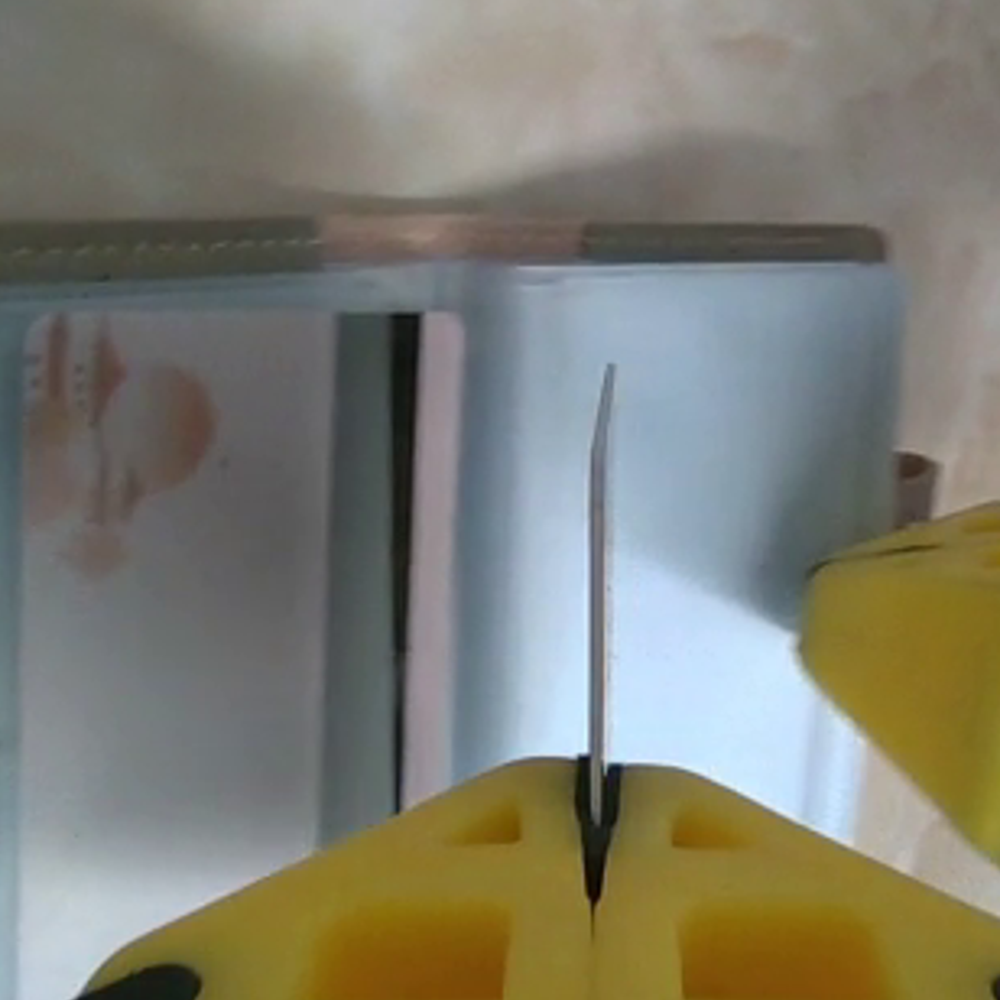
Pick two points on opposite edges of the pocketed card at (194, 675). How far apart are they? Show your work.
Real size ~ 3.4 cm
Endpoints: (20, 673), (322, 677)
Size in the image = sqrt((322 - 20)**2 + (677 - 673)**2) = 302 px
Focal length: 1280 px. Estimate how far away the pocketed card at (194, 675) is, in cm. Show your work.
Depth = focal length * real size / size in the image = 1280 * 3.4 / 302 = 14.4 cm
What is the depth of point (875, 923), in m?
0.07
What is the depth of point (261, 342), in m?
0.14
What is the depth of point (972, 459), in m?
0.30
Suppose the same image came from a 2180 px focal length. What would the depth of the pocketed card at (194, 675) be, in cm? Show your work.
Depth = focal length * real size / size in the image = 2180 * 3.4 / 302 = 24.5 cm
